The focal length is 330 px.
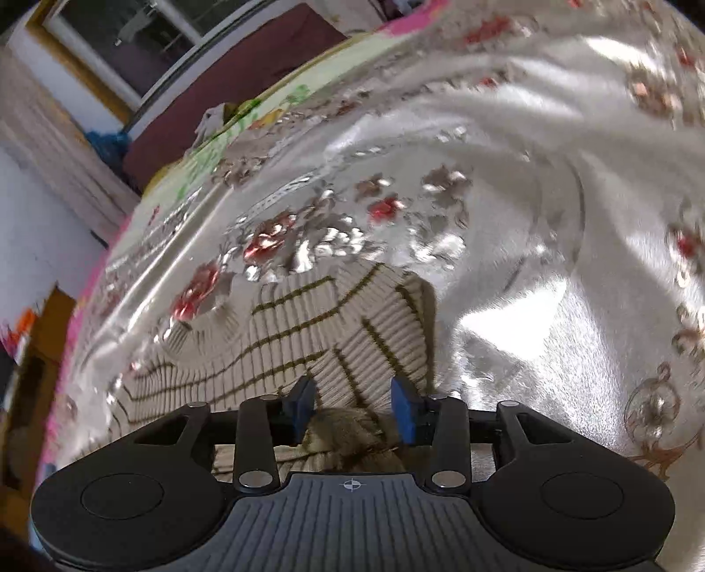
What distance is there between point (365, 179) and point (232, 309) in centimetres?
18.3

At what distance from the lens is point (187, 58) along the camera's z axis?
55.39 inches

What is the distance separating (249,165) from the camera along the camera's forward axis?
542 mm

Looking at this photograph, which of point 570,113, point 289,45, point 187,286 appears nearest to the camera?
point 570,113

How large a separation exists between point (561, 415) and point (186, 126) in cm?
215.6

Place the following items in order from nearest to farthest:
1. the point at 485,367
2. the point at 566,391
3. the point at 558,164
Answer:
1. the point at 566,391
2. the point at 485,367
3. the point at 558,164

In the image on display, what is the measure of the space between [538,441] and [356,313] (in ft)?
0.509

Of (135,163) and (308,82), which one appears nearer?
(308,82)

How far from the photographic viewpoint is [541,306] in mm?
156

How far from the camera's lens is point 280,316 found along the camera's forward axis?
0.258 m

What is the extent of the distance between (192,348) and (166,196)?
0.787m

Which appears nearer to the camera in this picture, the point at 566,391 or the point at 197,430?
the point at 197,430

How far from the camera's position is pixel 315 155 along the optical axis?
415mm

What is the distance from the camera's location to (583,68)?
0.207 meters

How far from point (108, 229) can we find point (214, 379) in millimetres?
2316

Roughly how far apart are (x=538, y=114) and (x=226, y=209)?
46.3 cm

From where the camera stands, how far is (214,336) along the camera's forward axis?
0.303 meters

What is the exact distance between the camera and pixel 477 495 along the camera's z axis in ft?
0.170

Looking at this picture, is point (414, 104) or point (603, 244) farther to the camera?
point (414, 104)

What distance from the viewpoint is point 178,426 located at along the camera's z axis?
73 mm

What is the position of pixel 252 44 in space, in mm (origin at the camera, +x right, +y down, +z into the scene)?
(-553, -1427, 1313)

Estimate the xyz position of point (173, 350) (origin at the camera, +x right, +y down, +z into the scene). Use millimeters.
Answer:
(-205, 52, 331)

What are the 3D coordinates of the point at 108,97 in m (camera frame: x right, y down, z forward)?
(-1.677, -1.420, 1.425)
